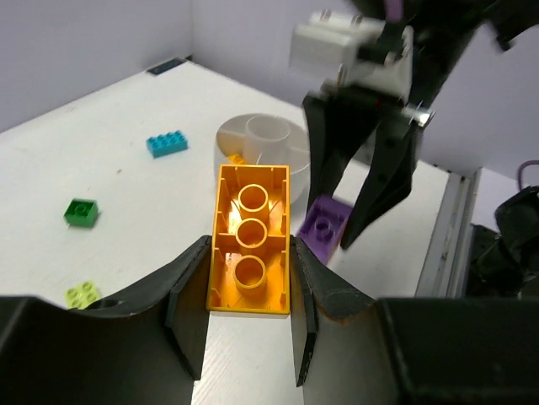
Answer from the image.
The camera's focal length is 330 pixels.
Q: If the green brick seen at (81, 214) and the orange lego seen at (249, 282) were slid sideways until both sat on one line of sight from the camera, which would block the view of the other, the orange lego seen at (249, 282) or the green brick seen at (81, 214)?
A: the orange lego
Q: Is the purple brick seen at (321, 231)'s pixel column index in the image higher than the green brick seen at (81, 214)'s?
A: yes
Q: Which one, the orange lego seen at (249, 282) or the green brick seen at (81, 214), is not the rightmost of the two?
A: the green brick
Q: Which statement about distance from the camera is true: the purple brick seen at (321, 231) is nearer or the green brick seen at (81, 214) is nearer?
A: the purple brick is nearer
